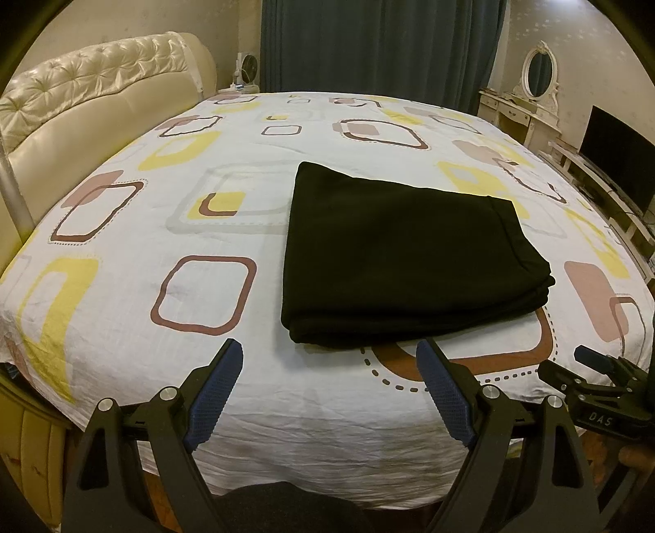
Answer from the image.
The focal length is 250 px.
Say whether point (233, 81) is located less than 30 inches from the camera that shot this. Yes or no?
no

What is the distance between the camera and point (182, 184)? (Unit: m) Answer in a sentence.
The range from the camera to point (182, 184) is 0.405 metres.

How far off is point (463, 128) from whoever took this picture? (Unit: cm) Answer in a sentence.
Relative to the camera, point (463, 128) sits at a depth of 88.1 centimetres.

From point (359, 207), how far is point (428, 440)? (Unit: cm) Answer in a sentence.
The vector from point (359, 207) to point (428, 440) has a length of 23.9 centimetres.

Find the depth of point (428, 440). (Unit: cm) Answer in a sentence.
The range from the camera to point (428, 440) is 16.9 centimetres.

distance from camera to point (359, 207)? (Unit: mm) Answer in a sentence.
In this image, the depth of point (359, 207) is roughly 262 millimetres.

